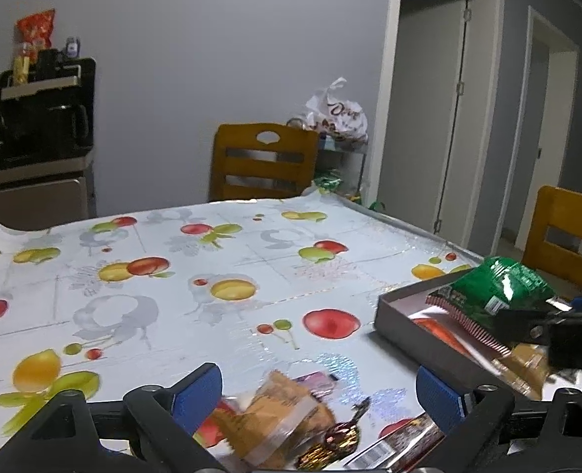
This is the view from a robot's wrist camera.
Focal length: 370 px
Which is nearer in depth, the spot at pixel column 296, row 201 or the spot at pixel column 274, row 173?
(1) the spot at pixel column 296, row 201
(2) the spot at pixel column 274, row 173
(1) the spot at pixel column 296, row 201
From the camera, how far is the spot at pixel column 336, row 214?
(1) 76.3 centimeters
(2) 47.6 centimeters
(1) 76.3 centimeters
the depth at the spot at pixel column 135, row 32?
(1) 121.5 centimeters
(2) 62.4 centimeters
(1) 121.5 centimeters
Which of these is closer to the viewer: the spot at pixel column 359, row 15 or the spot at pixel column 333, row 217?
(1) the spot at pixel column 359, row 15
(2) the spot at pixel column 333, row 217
(2) the spot at pixel column 333, row 217
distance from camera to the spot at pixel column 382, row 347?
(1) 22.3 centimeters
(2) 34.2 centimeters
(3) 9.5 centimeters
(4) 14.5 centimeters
(2) 34.2 centimeters
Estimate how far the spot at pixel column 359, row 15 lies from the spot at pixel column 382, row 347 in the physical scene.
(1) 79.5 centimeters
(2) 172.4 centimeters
(2) 172.4 centimeters
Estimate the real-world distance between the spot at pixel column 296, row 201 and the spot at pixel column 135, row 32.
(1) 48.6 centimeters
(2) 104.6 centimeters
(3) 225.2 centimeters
(2) 104.6 centimeters
